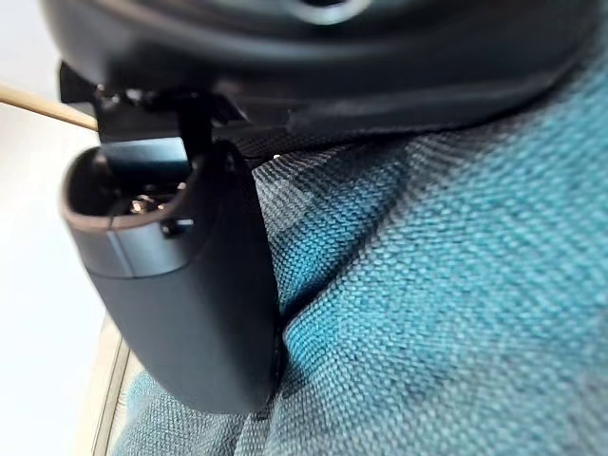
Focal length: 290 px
Q: What is the depth value of point column 331, row 323?
[A] 4 cm
[B] 7 cm
A: B
Q: What depth would a depth sensor at the camera report for point column 587, row 418?
[A] 6 cm
[B] 4 cm
A: B
Q: Assess if point column 235, row 426 is at a larger distance from the camera than point column 178, row 374.
[A] Yes
[B] No
A: A
Q: Is the gap between the camera and point column 417, row 208 smaller than 10 cm?
[A] No
[B] Yes
A: B
